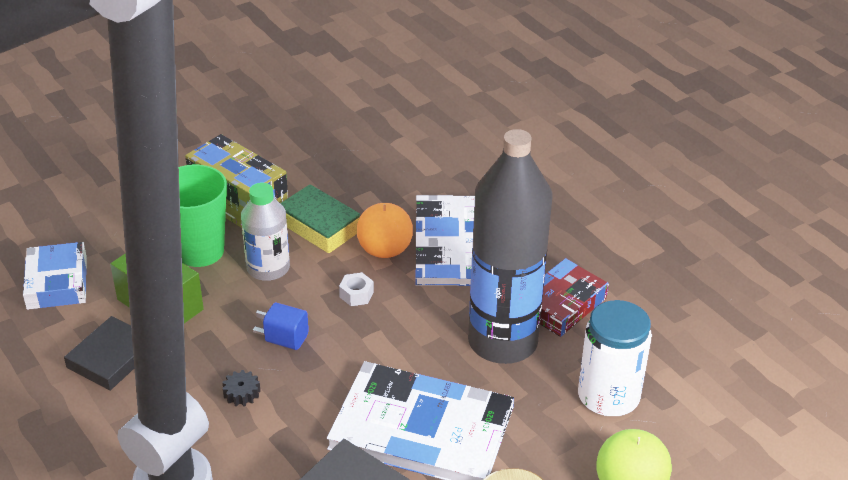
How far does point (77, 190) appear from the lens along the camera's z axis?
1.814 meters

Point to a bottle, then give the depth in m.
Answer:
[265, 234], 1.625 m

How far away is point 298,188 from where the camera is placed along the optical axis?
1.823 meters

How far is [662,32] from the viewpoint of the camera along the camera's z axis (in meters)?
2.151

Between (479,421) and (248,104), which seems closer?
(479,421)

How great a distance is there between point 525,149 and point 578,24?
0.833 m

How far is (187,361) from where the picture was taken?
1.565 meters

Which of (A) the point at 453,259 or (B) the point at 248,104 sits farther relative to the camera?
(B) the point at 248,104

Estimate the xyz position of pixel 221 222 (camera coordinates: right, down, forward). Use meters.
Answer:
(-0.264, -0.023, 1.666)

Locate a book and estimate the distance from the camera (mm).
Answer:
(444,240), 1721 mm

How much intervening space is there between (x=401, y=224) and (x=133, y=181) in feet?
2.120

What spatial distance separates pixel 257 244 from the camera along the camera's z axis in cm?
163.6

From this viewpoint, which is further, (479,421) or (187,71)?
(187,71)

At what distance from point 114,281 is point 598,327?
619 mm

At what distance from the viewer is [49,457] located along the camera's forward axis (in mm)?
1450

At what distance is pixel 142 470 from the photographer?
54.84 inches

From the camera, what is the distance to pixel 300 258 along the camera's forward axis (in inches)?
67.32

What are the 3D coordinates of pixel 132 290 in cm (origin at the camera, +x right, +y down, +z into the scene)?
(-26.6, 4.6, 116.7)

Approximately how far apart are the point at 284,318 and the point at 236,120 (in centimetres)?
49.0
